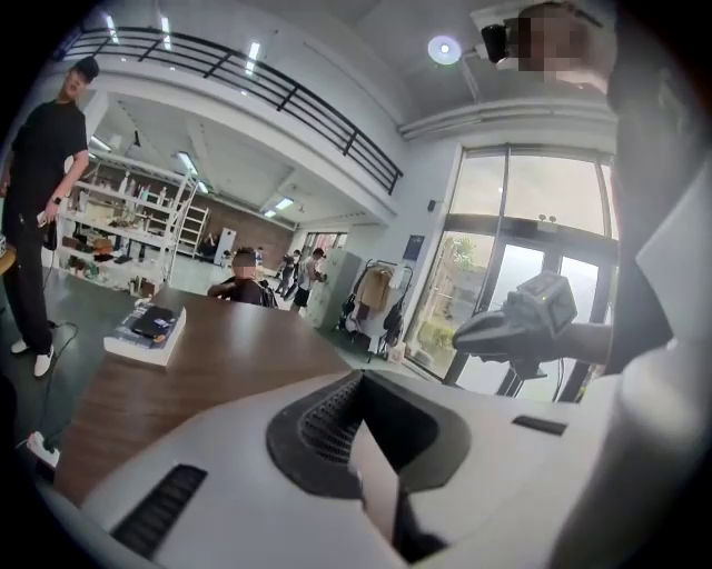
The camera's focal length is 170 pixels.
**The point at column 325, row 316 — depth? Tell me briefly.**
The distance from the camera to the point at column 325, row 316 is 3.474 meters.

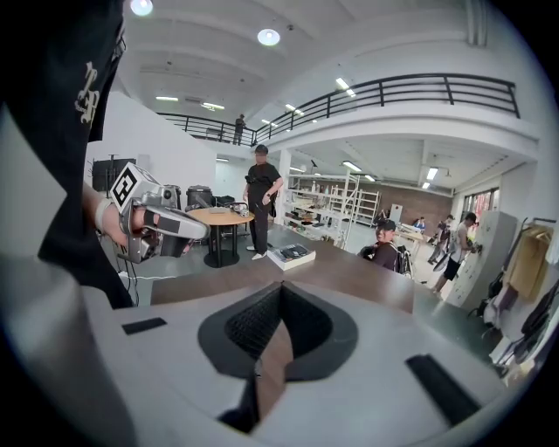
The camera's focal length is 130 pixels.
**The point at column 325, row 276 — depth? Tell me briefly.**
The distance from the camera to the point at column 325, row 276 is 0.660 meters.

